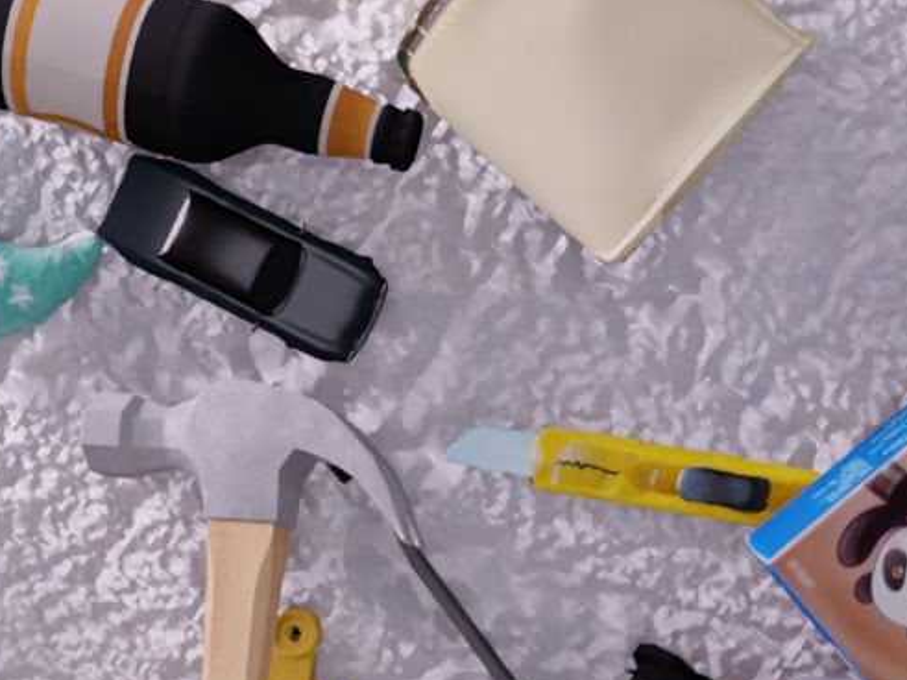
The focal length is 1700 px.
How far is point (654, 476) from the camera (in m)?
0.656
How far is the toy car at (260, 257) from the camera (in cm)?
65.3
